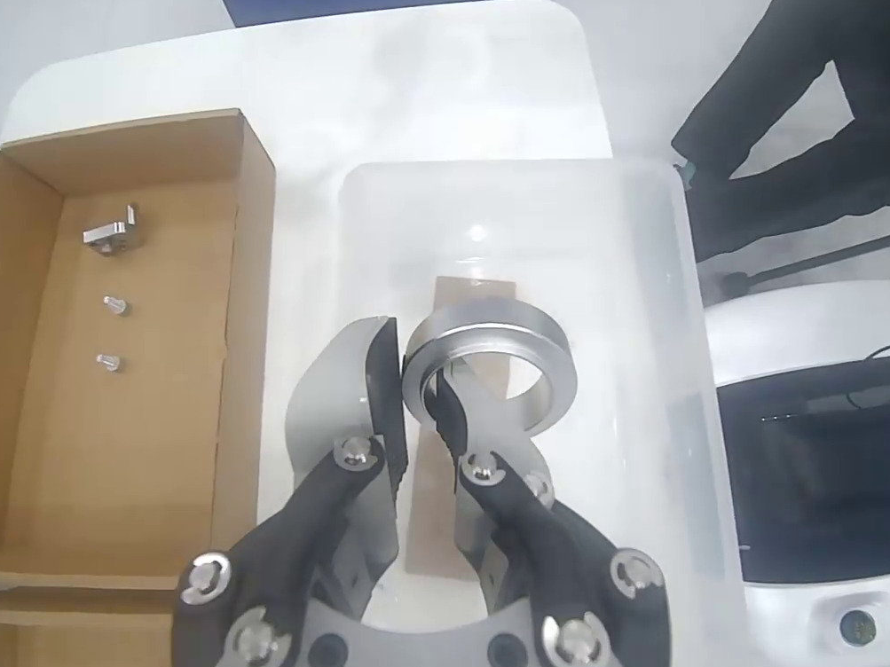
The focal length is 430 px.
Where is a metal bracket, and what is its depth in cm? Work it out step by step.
Position in the image: (114, 231)
Opposite edges: (92, 249), (137, 222)
Span in the image = √((137 − 92)² + (249 − 222)²) = 52 px
Actual span ≈ 4.3 cm
Distance = focal length × actual span ÷ span in the image = 430 × 4.3 ÷ 52 = 35.6 cm
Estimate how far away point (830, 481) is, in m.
0.590
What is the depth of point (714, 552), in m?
0.260
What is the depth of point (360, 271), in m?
0.341
